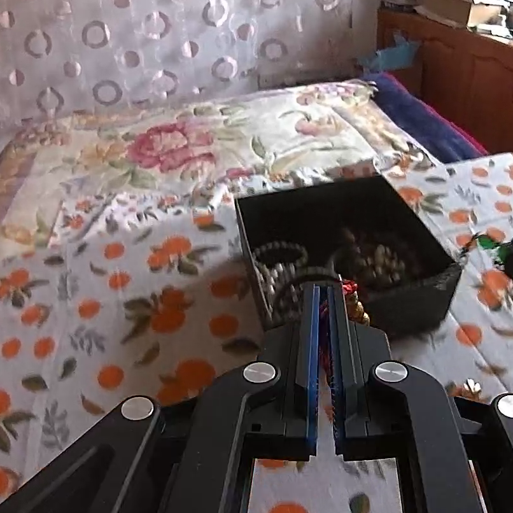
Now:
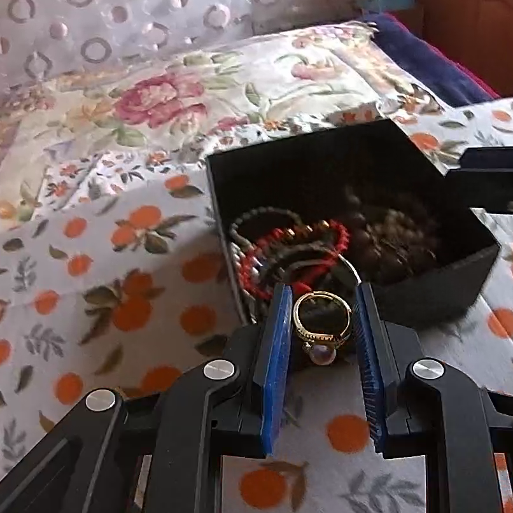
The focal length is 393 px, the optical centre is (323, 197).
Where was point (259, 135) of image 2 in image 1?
[264, 186]
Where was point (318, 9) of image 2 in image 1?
[321, 66]
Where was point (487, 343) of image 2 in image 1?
[455, 349]
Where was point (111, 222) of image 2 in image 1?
[146, 248]
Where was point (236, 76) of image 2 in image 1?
[243, 128]
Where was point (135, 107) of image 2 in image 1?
[148, 151]
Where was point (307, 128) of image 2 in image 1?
[308, 181]
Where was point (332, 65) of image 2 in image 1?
[333, 123]
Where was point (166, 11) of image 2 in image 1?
[176, 60]
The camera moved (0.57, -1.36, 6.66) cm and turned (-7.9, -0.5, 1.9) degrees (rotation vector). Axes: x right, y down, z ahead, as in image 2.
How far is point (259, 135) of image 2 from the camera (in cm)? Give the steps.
In image 1: (264, 186)
Lens distortion: small
Without the rotation = (264, 186) rotated by (7.9, 0.5, -1.9) degrees = (266, 133)
Parallax in x = 266 - 259 = 7 px, too small to triangulate
Estimated depth: about 83.1 cm
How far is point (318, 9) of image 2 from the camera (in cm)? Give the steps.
In image 1: (321, 66)
Lens distortion: too large to triangulate
Estimated depth: about 201.3 cm
